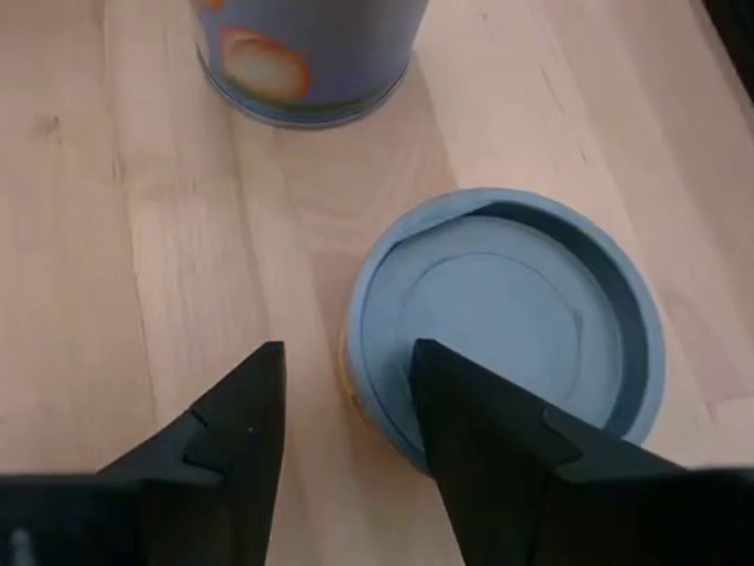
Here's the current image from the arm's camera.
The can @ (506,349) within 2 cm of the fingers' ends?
nope

